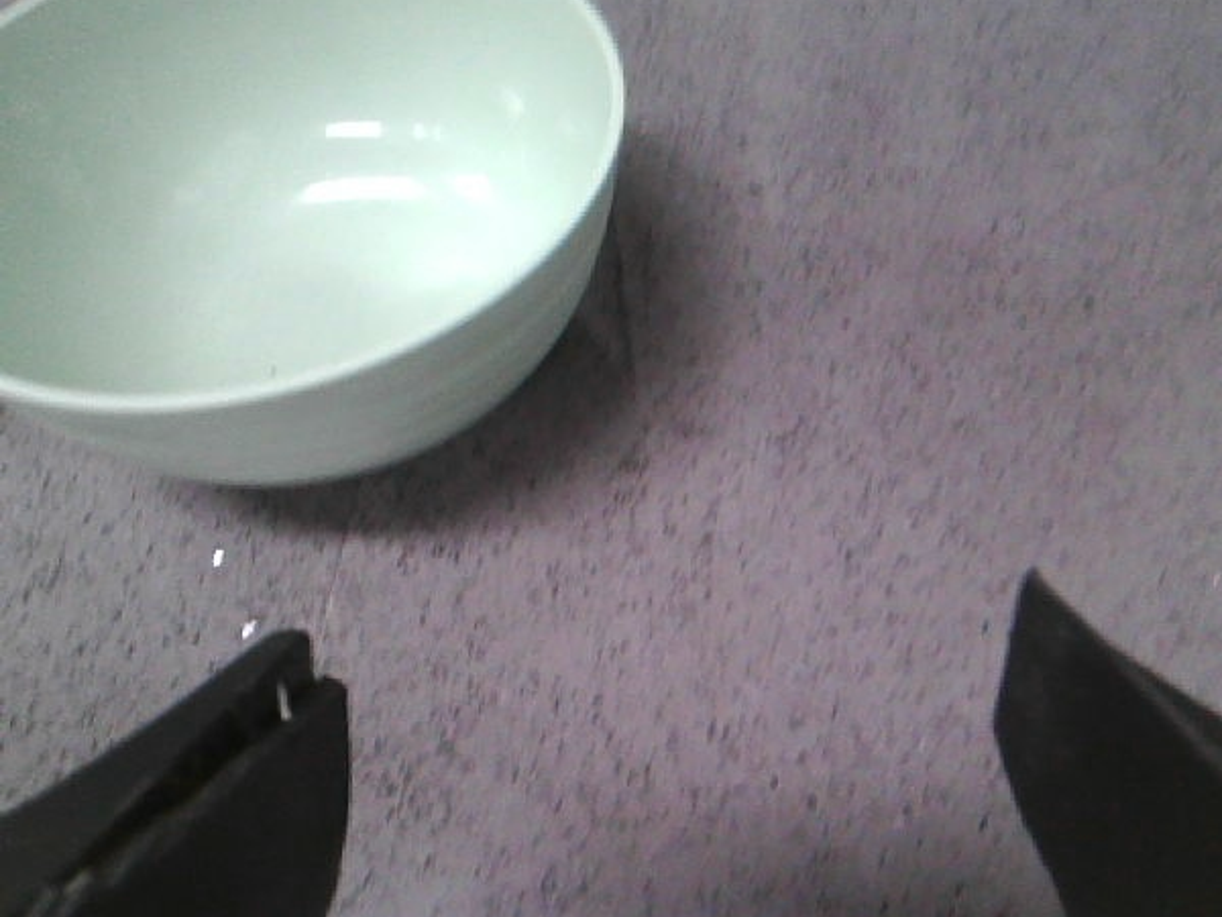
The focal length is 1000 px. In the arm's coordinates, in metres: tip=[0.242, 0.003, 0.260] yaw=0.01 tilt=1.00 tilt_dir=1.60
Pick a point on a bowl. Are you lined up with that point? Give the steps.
Bowl: at (306, 184)
Spot straight below the gripper: below the image
Offset right in the image ~ -0.129 m
Offset up in the image ~ 0.237 m
Image right, in the arm's axes = (cos(yaw), sin(yaw)) = (cos(0.01), sin(0.01)) = (1.000, 0.010)
Image up, in the arm's axes = (-sin(yaw), cos(yaw)) = (-0.010, 1.000)
Move = offset right * image right + offset up * image up = -0.129 * (1.000, 0.010) + 0.237 * (-0.010, 1.000) = (-0.131, 0.236) m
New position = tip + move = (0.242, 0.003) + (-0.131, 0.236) = (0.111, 0.239) m
Distance to move = sqrt((-0.131)**2 + 0.236**2) = 0.270 m
Lined up (within 0.02 m)? 0.270 >= 0.02, so no
